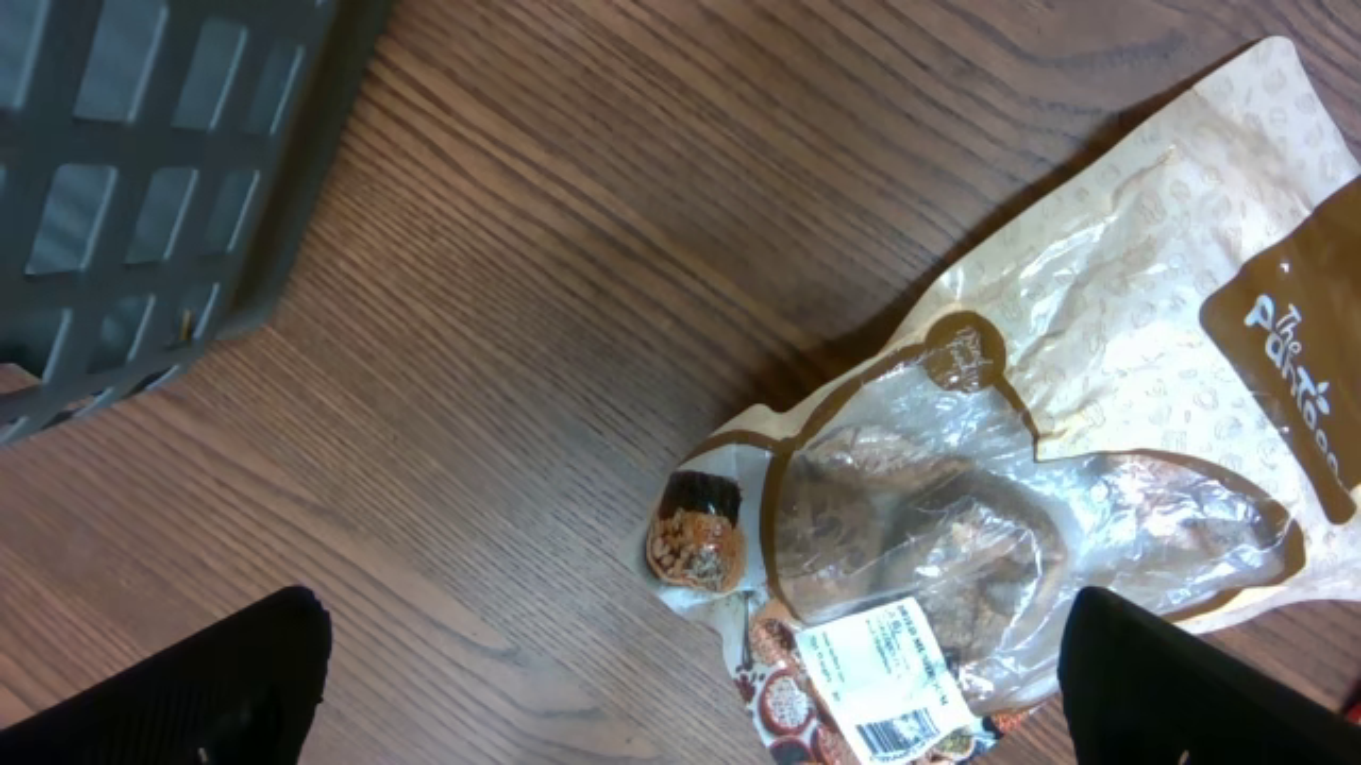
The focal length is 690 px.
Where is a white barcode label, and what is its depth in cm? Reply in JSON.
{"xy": [885, 683], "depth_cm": 20.9}
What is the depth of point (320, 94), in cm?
21.2
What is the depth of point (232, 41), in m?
0.164
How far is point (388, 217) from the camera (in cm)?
24.0
